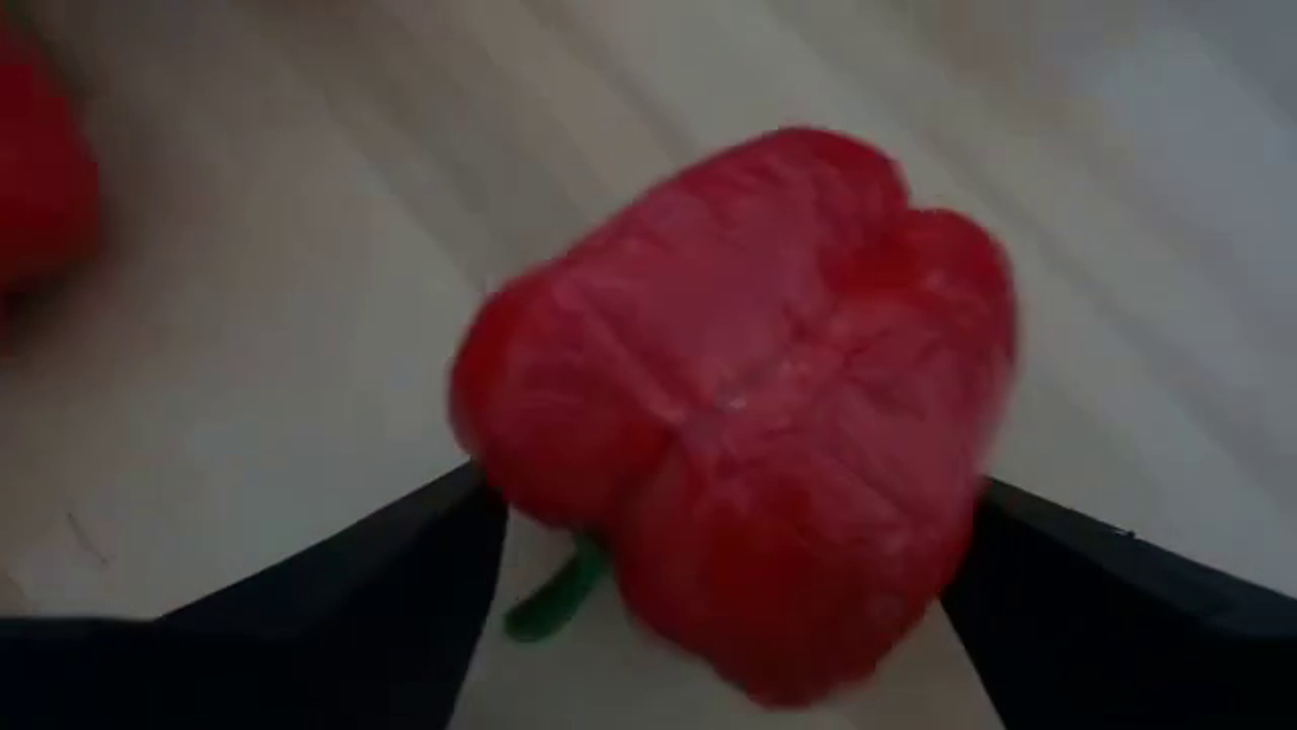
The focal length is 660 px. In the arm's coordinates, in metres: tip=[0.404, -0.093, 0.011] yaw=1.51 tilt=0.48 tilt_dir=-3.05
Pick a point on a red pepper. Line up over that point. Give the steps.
Red pepper: at (740, 406)
Where the gripper would land: (716, 483)
Offset right in the picture ≈ 0.002 m
Offset up in the picture ≈ 0.010 m
Picture right, in the arm's axes = (cos(yaw), sin(yaw)) = (cos(1.51), sin(1.51)) = (0.061, 0.998)
Picture up, in the arm's axes = (-sin(yaw), cos(yaw)) = (-0.998, 0.061)
Move = offset right · picture right + offset up · picture up = 0.002 · (0.061, 0.998) + 0.010 · (-0.998, 0.061) = (-0.010, 0.003) m
New position = tip + move = (0.404, -0.093) + (-0.010, 0.003) = (0.394, -0.090) m
Length of the move = √((-0.010)² + 0.003²) = 0.010 m
Lined up already (within 0.02 m)? 0.010 < 0.02, so yes
